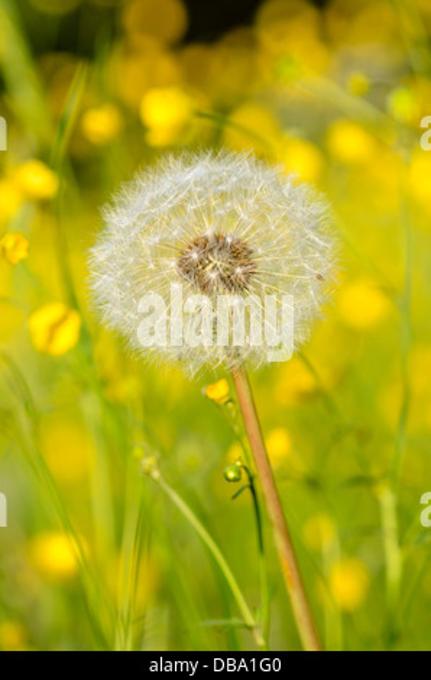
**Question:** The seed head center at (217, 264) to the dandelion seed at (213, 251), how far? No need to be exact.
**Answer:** Around 4 mm

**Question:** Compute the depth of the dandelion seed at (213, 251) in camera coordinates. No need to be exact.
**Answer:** Around 269 mm

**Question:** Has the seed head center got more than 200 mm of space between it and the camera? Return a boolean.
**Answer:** True

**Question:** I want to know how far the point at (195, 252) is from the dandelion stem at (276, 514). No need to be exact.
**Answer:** Around 57 mm

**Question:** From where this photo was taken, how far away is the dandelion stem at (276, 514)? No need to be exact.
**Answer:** Around 254 mm

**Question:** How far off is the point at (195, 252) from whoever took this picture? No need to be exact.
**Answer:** Around 272 mm

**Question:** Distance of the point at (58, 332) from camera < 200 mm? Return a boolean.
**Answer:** False

